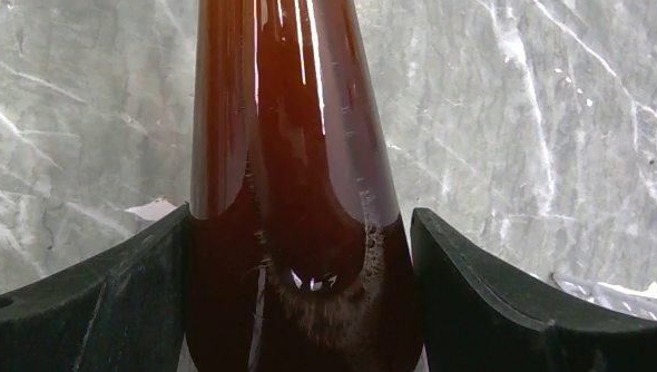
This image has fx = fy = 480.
How much is the distance from pixel (41,186) to the bottle at (290,137) in millimetres? Answer: It's about 115 mm.
Pixel (305,248) and pixel (564,283): which is further from the camera? Answer: Pixel (564,283), I'd say.
Pixel (305,248) is how far from pixel (565,127) in millimetres? Answer: Just about 208 mm.
How much distance separates the camera from pixel (506,276) in millimetres? Answer: Around 89 mm.
Is the camera more than 300 mm away from pixel (41,186)? Write 1 for yes and 0 for no. Answer: 0
